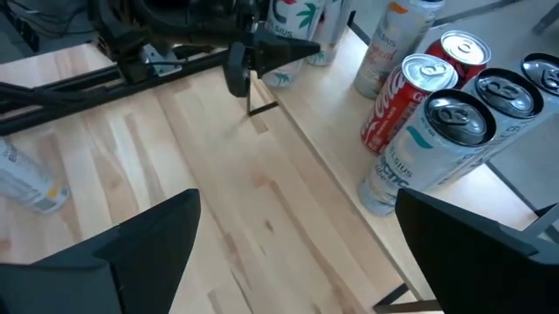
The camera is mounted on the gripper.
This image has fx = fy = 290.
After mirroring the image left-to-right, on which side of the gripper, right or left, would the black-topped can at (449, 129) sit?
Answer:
Left
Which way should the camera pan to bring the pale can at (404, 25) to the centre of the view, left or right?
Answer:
Right
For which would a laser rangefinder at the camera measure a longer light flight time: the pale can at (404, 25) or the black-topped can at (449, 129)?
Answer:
The pale can
